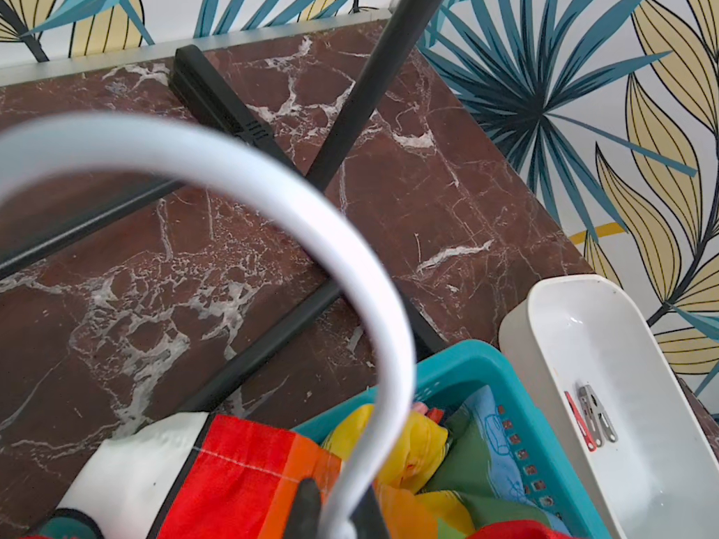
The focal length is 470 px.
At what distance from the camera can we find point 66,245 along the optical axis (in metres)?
0.34

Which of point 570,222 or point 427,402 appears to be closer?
point 427,402

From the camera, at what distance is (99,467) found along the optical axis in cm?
19.5

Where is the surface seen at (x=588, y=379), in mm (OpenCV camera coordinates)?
(249, 110, 541)

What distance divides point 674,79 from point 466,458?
19.15 inches

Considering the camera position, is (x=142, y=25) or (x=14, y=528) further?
(x=142, y=25)

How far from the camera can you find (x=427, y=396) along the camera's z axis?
36.2cm

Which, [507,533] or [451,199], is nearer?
[507,533]

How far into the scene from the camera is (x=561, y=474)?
13.63 inches

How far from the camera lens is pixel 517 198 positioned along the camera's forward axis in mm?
639

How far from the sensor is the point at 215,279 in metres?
0.41

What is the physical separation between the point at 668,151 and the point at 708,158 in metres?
0.04

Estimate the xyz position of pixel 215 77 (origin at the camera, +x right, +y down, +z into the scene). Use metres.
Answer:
(-0.144, -0.179, 0.444)

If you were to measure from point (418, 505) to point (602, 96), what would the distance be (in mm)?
563

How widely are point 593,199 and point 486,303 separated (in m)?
0.27

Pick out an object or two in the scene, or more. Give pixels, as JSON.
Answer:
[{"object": "white plastic hanger", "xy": [173, 146]}]

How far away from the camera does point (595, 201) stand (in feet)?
2.21

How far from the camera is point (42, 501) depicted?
296mm
